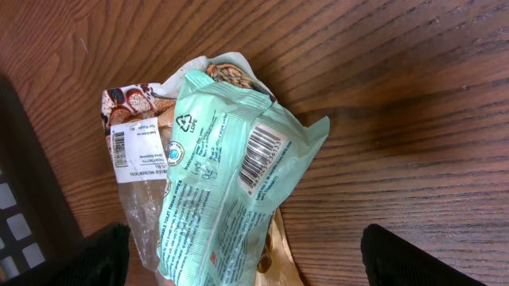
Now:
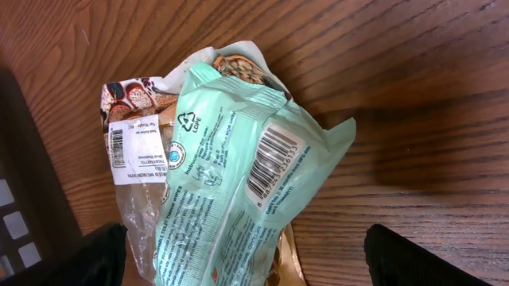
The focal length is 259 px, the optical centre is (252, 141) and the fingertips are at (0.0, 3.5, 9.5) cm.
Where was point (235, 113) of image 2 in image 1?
[226, 114]
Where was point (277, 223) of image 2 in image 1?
[266, 208]
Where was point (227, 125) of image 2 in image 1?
[220, 126]
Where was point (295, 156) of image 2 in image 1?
[279, 150]
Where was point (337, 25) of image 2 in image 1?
[314, 35]
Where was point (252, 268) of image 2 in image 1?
[246, 249]
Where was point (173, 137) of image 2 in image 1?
[172, 137]
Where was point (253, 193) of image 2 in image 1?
[245, 183]
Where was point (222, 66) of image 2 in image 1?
[214, 72]
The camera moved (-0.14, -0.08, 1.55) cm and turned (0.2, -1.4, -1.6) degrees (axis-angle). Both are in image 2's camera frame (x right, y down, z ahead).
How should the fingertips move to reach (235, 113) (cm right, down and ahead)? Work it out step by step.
Same point in image 1: (226, 114)
Lens distortion: small
Without the rotation = (226, 114) rotated by (-0.2, 1.4, 1.6) degrees = (233, 114)
Parallax in x = 233 - 235 = -2 px, too small to triangulate
Depth by eye ≈ 10.4 cm
Right of the camera = (x - centre x) × depth / focal length = (235 - 252) × 10.4 / 259 = -0.7 cm
Down from the camera = (y - centre y) × depth / focal length = (113 - 141) × 10.4 / 259 = -1.1 cm
From the fingertips = (right, down, depth) - fingertips = (-0.7, -1.1, 10.4) - (0.0, 3.5, 9.5) = (-0.7, -4.6, 0.9) cm
If I closed now, would that point be between the fingertips? no
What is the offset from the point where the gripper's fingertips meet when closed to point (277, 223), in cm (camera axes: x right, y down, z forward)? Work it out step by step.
Same point in image 1: (266, 208)
Lens distortion: small
Without the rotation = (266, 208) rotated by (-0.2, 1.4, 1.6) degrees = (270, 210)
Parallax in y = 210 - 223 = -13 px
Pixels from centre = 210 - 141 = 69 px
Depth = (focal length × move down - pixels from centre × move ahead) / parallax = (259 × (-0.08) - 69 × 1.55) / (-13) = (-20.72 - 106.95) / (-13) = -127.67 / (-13) = 9.8 cm
Right of the camera = (x - centre x) × depth / focal length = (277 - 252) × 9.8 / 259 = 0.9 cm
Down from the camera = (y - centre y) × depth / focal length = (223 - 141) × 9.8 / 259 = 3.1 cm
From the fingertips = (right, down, depth) - fingertips = (0.9, 3.1, 9.8) - (0.0, 3.5, 9.5) = (0.9, -0.4, 0.3) cm
If I closed now, would that point be between the fingertips? yes
